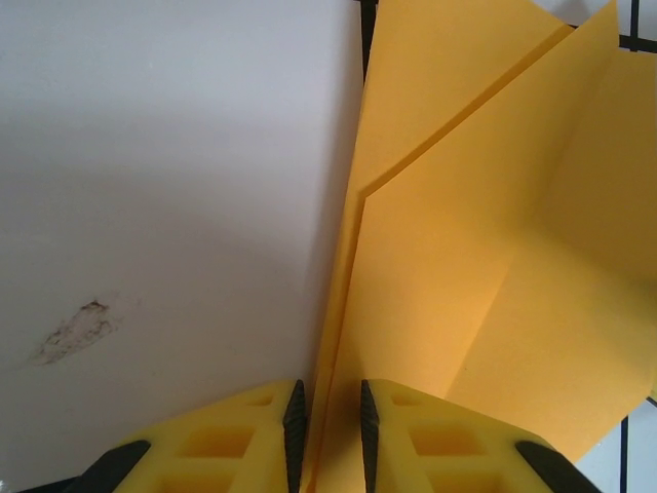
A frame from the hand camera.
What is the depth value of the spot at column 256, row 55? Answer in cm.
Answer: About 8.5 centimetres.
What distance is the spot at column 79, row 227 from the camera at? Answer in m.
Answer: Close to 0.075 metres.
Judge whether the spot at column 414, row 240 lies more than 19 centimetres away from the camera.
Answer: no
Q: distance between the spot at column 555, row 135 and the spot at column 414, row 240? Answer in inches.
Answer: 2.2 inches
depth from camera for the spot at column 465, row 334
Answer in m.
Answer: Approximately 0.111 metres.
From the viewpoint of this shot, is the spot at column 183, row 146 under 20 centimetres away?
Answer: yes
